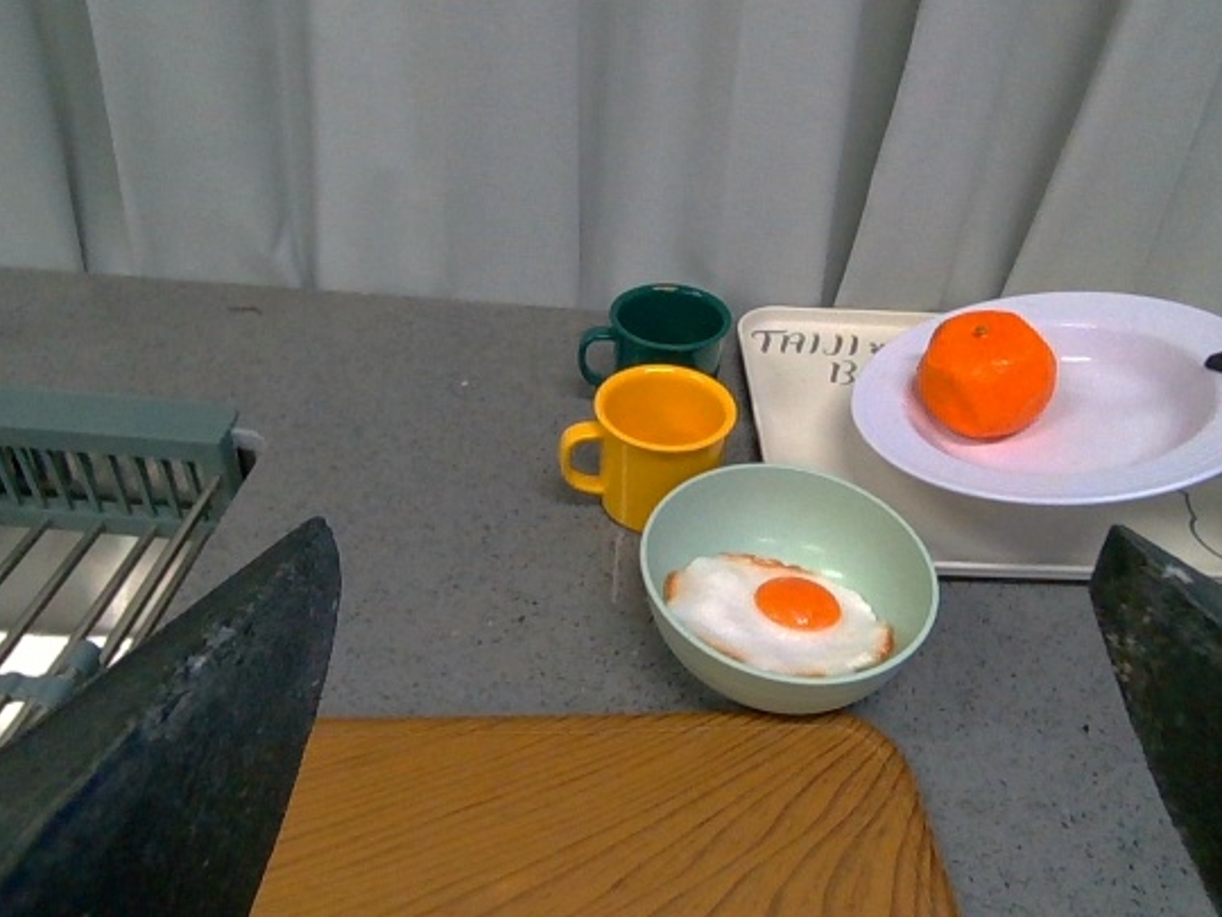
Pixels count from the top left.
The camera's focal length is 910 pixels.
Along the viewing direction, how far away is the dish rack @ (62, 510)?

About 57.1 cm.

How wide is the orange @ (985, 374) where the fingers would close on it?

7.4 cm or so.

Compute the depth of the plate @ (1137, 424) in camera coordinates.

About 49.7 cm.

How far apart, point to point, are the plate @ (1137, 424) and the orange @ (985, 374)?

About 8.6 cm apart.

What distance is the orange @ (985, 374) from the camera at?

That's 50.7 cm.

